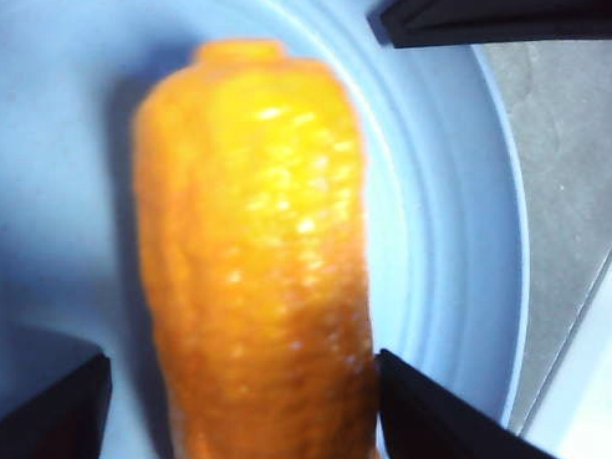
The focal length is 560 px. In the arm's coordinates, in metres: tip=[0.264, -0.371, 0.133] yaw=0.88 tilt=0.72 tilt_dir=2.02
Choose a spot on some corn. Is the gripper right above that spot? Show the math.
Corn: pixel (260, 305)
Spot straight below the gripper: (248, 367)
Error right in the picture ≈ -0.006 m (measured parallel to the ground, though from here the point appears right of the landing spot)
Error up in the picture ≈ 0.011 m
Picture right, in the arm's axes = (cos(yaw), sin(yaw)) = (cos(0.88), sin(0.88)) = (0.637, 0.771)
Picture up, in the arm's axes = (-sin(yaw), cos(yaw)) = (-0.771, 0.637)
Move = error right * picture right + error up * picture up = -0.006 * (0.637, 0.771) + 0.011 * (-0.771, 0.637) = (-0.012, 0.002) m
Goal = tip + move = (0.264, -0.371) + (-0.012, 0.002) = (0.252, -0.369) m
Length of the move = sqrt((-0.012)^2 + 0.002^2) = 0.012 m
Lined up (within 0.02 m)? 0.012 < 0.02, so yes
